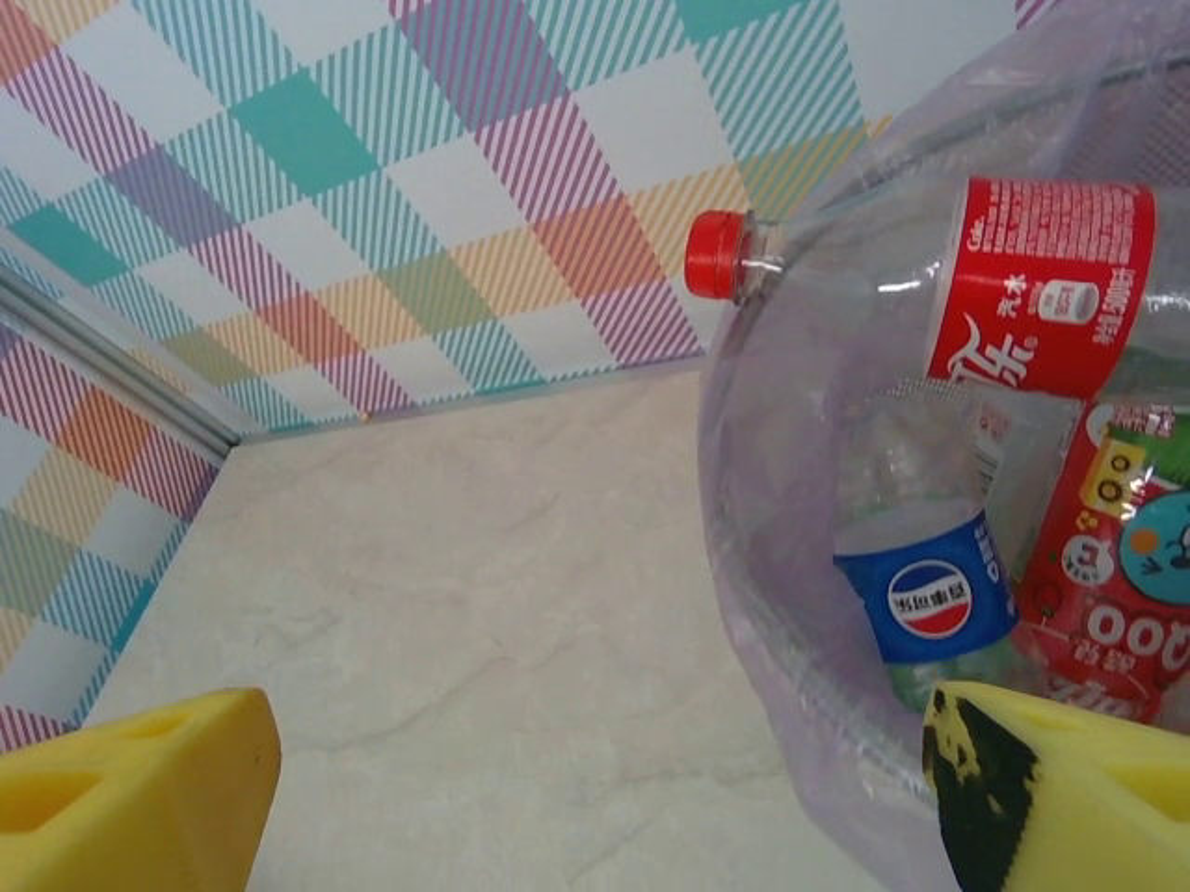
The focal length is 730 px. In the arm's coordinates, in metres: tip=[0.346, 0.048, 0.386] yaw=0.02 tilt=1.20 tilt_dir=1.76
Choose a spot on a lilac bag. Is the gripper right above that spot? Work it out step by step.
Lilac bag: pixel (1081, 97)
Where the gripper would land: below the picture
Gap right in the picture ~ 0.143 m
Gap up in the picture ~ 0.209 m
Picture right, in the arm's axes = (cos(yaw), sin(yaw)) = (cos(0.02), sin(0.02)) = (1.000, 0.020)
Picture up, in the arm's axes = (-sin(yaw), cos(yaw)) = (-0.020, 1.000)
Move = gap right * picture right + gap up * picture up = 0.143 * (1.000, 0.020) + 0.209 * (-0.020, 1.000) = (0.139, 0.212) m
Goal = tip + move = (0.346, 0.048) + (0.139, 0.212) = (0.485, 0.260) m
Distance to move = sqrt(0.139**2 + 0.212**2) = 0.254 m
Lined up (within 0.02 m)? 0.254 >= 0.02, so no
